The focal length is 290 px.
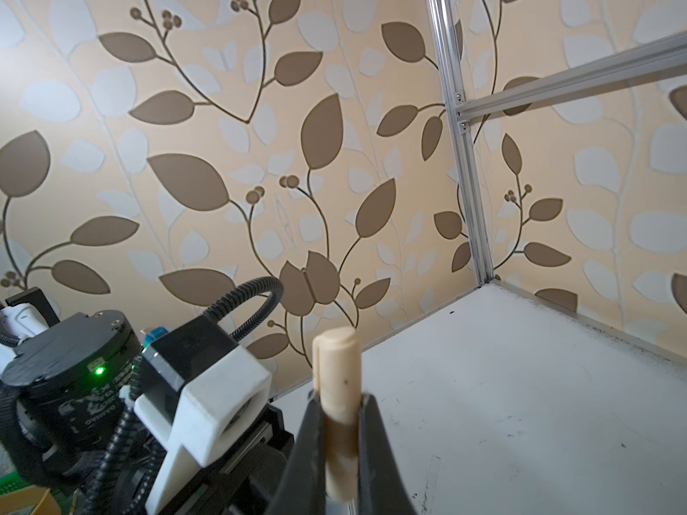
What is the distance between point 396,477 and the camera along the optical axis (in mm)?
64

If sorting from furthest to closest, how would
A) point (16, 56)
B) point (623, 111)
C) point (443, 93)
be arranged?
point (443, 93) > point (16, 56) > point (623, 111)

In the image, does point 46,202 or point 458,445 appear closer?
point 458,445

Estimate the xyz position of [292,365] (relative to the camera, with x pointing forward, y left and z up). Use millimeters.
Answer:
(739, 128, -257)

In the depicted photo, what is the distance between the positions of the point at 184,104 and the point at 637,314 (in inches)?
35.08

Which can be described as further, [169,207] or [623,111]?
[169,207]

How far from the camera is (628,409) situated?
1.359 feet

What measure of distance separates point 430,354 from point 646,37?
1.858 ft

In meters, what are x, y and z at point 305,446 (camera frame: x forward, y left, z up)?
(0.071, 0.009, -0.043)

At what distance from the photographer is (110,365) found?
163 mm

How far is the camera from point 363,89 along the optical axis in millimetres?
634

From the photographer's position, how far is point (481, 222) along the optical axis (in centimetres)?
77.4

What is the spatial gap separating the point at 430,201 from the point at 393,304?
0.902 ft

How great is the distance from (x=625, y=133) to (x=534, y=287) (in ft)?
1.201

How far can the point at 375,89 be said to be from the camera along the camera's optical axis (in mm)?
642

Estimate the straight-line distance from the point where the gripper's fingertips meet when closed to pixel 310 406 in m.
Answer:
0.014

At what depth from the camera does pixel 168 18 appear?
1.643ft

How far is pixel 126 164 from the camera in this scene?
0.535 meters

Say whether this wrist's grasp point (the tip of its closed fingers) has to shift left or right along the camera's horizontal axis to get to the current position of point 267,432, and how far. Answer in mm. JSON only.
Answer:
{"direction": "left", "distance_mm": 46}

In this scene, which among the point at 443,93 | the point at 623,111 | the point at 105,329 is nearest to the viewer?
the point at 105,329

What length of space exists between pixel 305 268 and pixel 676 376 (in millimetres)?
647

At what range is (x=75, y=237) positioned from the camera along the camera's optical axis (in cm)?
53.9

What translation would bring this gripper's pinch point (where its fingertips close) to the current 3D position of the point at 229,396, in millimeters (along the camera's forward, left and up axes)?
(17, 42, -2)

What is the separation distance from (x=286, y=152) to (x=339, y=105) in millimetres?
152

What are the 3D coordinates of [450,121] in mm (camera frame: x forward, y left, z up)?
(706, -264, 313)

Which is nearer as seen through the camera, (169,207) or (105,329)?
(105,329)

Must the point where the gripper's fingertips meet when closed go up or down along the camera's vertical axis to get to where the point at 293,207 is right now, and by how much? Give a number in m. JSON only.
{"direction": "up", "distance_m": 0.153}
